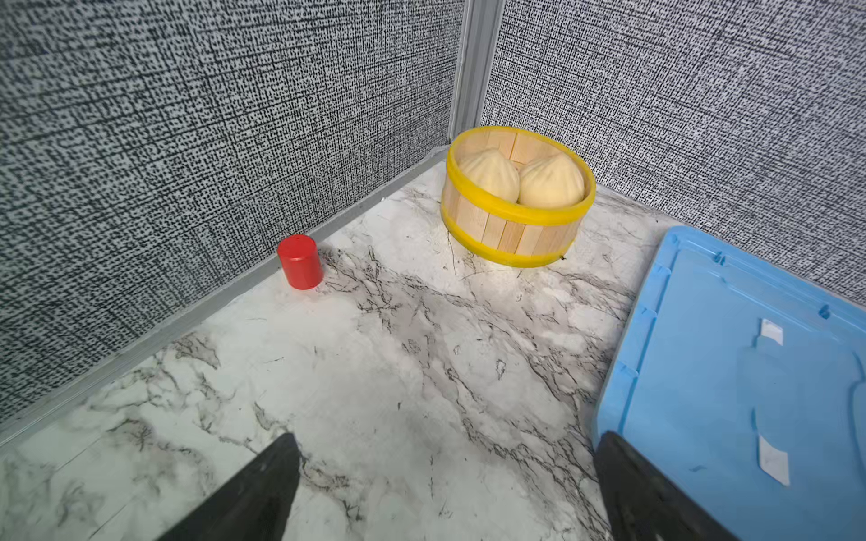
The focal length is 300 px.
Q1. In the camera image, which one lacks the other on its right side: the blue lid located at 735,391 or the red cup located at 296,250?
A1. the blue lid

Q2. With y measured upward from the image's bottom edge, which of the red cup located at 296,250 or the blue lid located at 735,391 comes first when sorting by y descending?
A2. the red cup

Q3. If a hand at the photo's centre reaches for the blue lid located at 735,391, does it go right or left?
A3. right

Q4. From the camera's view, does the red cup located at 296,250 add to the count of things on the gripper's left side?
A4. yes

